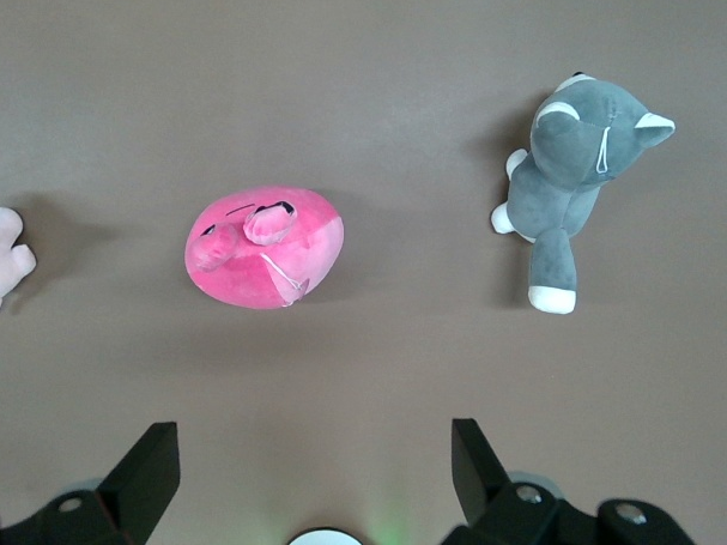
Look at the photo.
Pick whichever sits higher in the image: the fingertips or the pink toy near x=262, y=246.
the pink toy near x=262, y=246
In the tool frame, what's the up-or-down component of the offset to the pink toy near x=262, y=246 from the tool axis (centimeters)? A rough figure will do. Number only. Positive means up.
4
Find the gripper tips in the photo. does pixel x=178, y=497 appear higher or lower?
lower
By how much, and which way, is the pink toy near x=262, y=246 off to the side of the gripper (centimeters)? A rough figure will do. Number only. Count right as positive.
-7
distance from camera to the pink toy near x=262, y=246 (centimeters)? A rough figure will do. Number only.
48
